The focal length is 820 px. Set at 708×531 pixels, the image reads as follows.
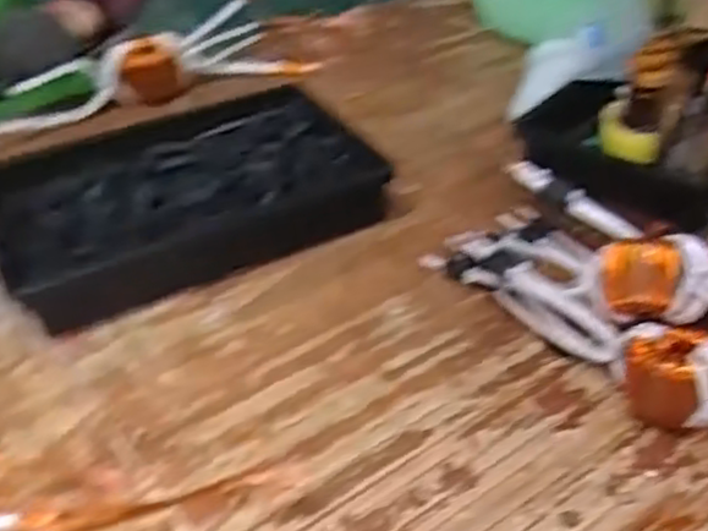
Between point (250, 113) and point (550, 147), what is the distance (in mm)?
351

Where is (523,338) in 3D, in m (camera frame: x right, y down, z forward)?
(0.159, 0.067, 0.753)

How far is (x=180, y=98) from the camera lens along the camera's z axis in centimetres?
125.3

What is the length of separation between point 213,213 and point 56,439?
0.287 meters

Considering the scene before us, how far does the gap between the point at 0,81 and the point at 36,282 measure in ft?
1.247

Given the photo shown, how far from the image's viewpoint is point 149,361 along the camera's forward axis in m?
0.794

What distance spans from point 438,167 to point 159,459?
457 mm

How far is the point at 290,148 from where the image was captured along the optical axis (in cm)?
100.7

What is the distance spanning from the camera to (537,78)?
3.594 ft

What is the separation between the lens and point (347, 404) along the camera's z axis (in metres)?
0.709

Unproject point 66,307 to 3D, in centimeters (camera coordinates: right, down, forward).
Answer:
(-25.2, 4.5, 85.1)

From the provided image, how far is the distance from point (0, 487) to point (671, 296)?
531 mm

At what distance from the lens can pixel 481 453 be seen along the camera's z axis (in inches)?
25.19

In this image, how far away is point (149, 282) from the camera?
88.3cm

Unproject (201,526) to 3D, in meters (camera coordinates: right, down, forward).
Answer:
(-0.107, 0.192, 0.627)

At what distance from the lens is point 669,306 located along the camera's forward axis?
63.1 cm

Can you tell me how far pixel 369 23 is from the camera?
4.207 feet
